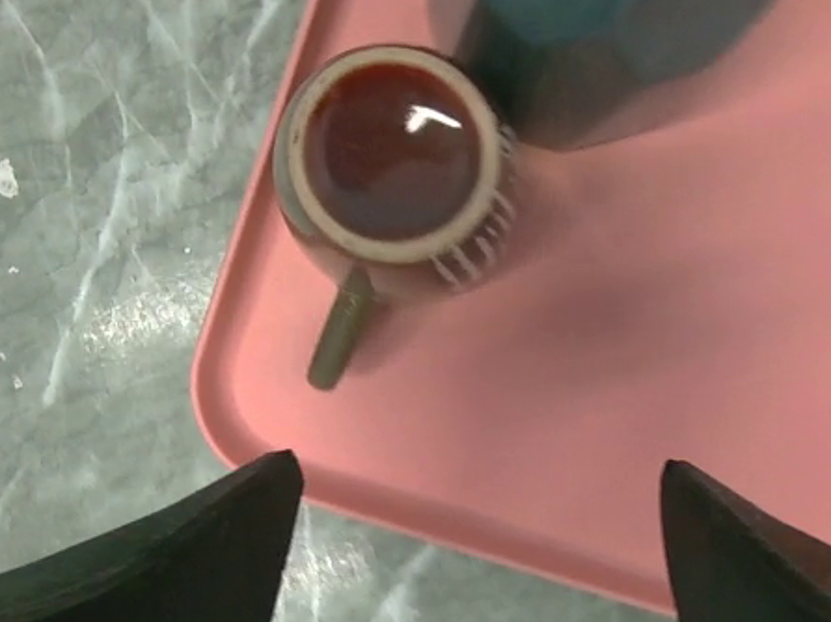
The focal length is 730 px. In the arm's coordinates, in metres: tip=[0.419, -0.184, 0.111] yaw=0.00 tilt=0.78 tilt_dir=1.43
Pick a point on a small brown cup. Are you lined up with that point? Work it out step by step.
Small brown cup: at (394, 149)
Where the gripper would land if lowered straight down: (453, 410)
Error right in the image: about -0.017 m
Error up in the image: about 0.065 m
Image right, in the arm's axes = (cos(yaw), sin(yaw)) = (cos(0.00), sin(0.00)) = (1.000, 0.000)
Image up, in the arm's axes = (-sin(yaw), cos(yaw)) = (0.000, 1.000)
Move = error right * image right + error up * image up = -0.017 * (1.000, 0.000) + 0.065 * (0.000, 1.000) = (-0.017, 0.065) m
Goal = tip + move = (0.419, -0.184) + (-0.017, 0.065) = (0.402, -0.119) m
Length of the move = sqrt((-0.017)^2 + 0.065^2) = 0.067 m
Lined up (within 0.02 m)? 0.067 >= 0.02, so no
